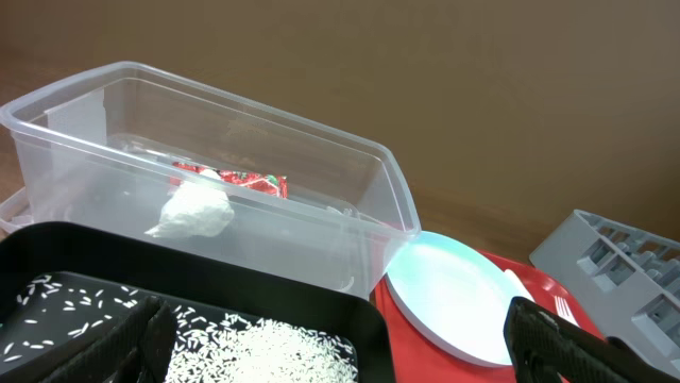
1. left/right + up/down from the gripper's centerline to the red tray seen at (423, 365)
7.3 cm to the right, 19.6 cm down
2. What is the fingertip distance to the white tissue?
about 19.5 cm
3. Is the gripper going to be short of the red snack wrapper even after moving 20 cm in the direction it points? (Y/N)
Y
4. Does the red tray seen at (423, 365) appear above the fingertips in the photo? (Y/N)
N
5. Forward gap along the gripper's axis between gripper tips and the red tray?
about 13.3 cm
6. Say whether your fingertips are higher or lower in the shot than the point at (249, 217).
lower
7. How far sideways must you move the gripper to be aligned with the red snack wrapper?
8.6 cm to the left
